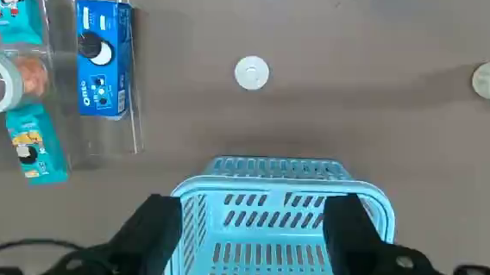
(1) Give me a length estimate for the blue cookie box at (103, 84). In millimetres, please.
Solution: 174 mm
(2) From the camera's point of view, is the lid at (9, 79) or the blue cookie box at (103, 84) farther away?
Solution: the blue cookie box
